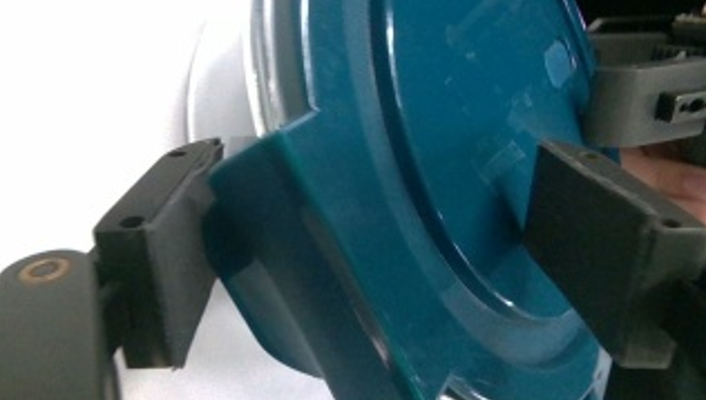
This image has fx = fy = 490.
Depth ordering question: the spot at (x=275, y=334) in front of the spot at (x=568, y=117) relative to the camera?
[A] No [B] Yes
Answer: B
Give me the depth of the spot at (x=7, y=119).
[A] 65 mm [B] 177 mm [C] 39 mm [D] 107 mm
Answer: D
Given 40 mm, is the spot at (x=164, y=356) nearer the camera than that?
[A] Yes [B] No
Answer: B
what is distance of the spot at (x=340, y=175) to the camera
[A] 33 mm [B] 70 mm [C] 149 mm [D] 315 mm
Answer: B
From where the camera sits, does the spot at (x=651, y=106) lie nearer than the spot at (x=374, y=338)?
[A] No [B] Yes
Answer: A
